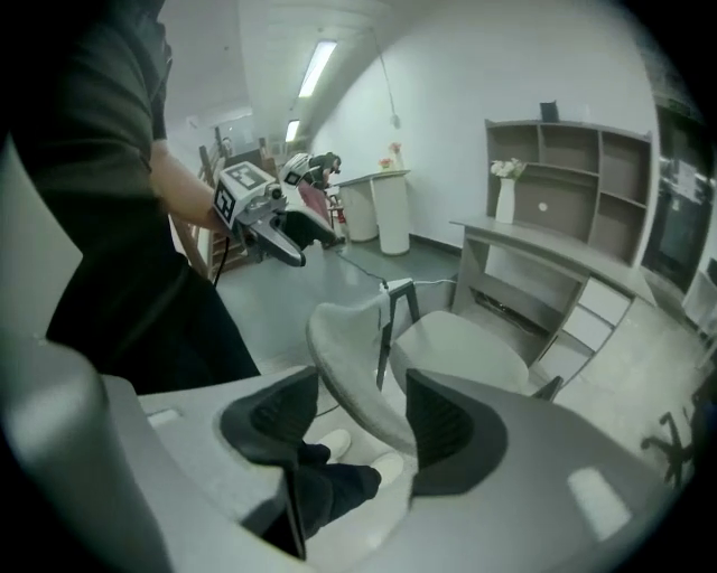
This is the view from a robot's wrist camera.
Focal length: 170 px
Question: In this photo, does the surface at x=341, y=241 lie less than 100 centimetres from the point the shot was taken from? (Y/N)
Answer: N

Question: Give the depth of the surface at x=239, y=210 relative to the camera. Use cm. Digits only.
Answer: 20.1

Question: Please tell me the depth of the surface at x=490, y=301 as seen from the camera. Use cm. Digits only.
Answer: 119.7

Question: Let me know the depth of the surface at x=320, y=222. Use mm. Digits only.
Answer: 269

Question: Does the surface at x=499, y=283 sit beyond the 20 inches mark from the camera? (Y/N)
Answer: Y

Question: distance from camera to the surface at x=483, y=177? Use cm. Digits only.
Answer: 90.8

